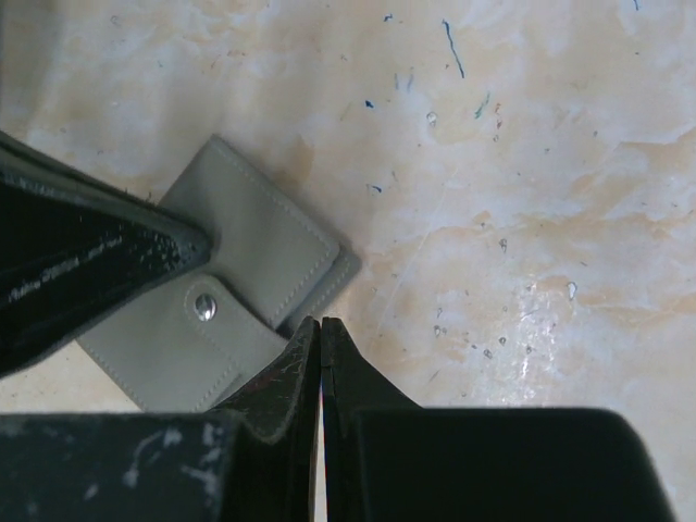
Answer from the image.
Tell me how far into the scene the point at (102, 376) sits, measured from the camera.
Answer: 8.2 inches
does the point at (308, 301) sit further than 3 inches away from the lens
Answer: Yes
Can you tell how far the point at (253, 345) is from the camera?
Answer: 7.3 inches
distance camera the point at (367, 60)
Answer: 7.5 inches
Of the point at (62, 77) and the point at (482, 255), which is a longer way from the camera?
Answer: The point at (62, 77)
what is distance between the point at (308, 301) and the point at (482, 255)
Answer: 2.8 inches
